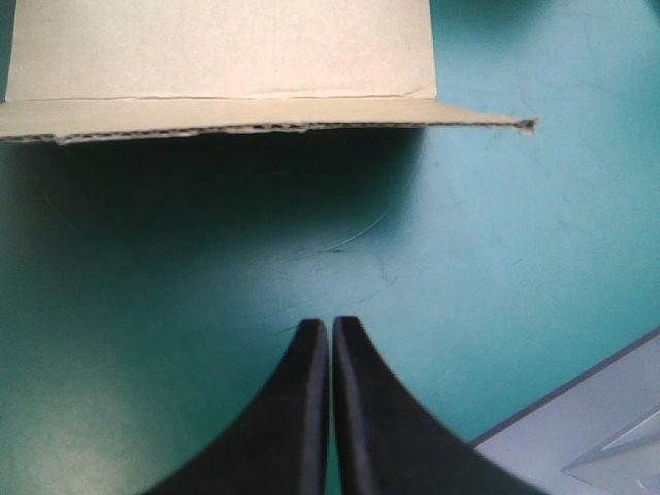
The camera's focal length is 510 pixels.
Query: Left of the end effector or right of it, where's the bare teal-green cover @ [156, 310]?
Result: left
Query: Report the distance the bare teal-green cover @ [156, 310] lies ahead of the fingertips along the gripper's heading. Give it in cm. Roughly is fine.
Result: 7 centimeters
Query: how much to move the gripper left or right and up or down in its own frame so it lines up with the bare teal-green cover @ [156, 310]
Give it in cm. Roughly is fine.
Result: left 6 centimeters and down 3 centimeters
